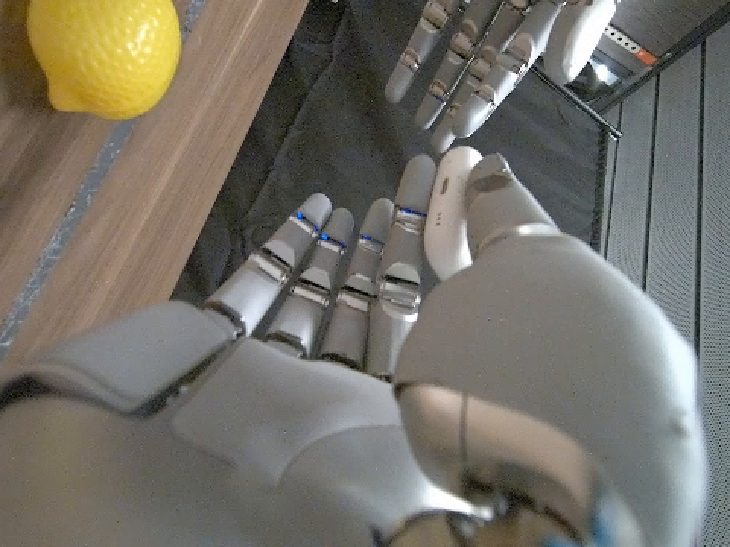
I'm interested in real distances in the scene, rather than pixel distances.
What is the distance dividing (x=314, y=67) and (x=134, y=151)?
485mm

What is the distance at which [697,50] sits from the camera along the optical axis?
1.63 metres

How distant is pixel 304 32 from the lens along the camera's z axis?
680mm

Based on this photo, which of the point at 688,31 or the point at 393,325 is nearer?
the point at 393,325

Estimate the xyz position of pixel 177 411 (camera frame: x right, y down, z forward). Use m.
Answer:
(-0.033, 0.023, 0.060)

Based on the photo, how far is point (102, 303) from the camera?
311 mm

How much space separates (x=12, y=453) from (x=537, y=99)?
108.0cm

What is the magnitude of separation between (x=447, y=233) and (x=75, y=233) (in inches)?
10.51

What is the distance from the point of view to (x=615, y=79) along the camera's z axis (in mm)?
1906

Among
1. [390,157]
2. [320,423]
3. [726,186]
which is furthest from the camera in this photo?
[726,186]

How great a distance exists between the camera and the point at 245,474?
0.178 ft

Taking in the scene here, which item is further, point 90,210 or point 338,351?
point 90,210

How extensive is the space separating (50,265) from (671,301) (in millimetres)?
1757

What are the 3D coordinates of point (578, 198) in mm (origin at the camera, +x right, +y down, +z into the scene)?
(545, -176, 864)

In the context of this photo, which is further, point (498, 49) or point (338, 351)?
point (498, 49)

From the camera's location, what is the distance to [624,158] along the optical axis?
1748mm

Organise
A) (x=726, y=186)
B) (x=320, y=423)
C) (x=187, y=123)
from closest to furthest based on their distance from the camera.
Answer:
(x=320, y=423) < (x=187, y=123) < (x=726, y=186)

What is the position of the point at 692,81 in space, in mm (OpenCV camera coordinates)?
(1524, -824, 1589)

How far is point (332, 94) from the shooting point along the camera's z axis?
670 millimetres

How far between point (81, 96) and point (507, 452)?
223 mm

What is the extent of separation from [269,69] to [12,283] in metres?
0.48

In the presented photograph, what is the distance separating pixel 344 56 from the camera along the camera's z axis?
0.70 meters

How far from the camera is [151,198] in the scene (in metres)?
0.33
